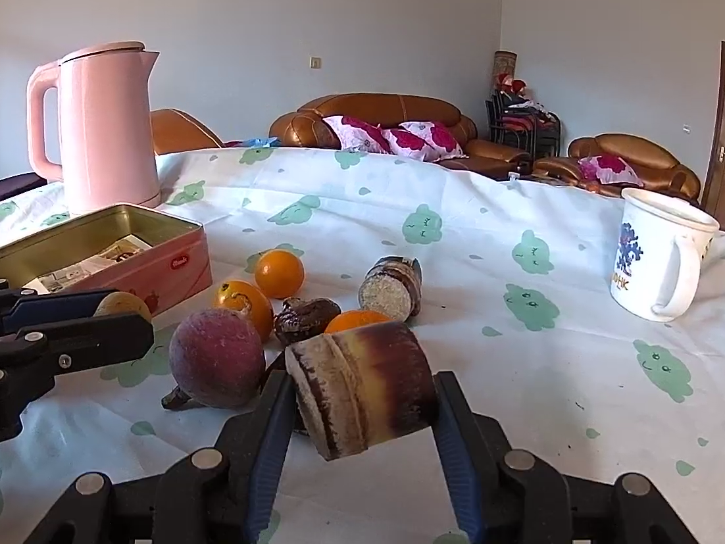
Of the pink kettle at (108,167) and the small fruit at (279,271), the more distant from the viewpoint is the pink kettle.
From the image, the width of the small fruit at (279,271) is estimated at 0.036 m.
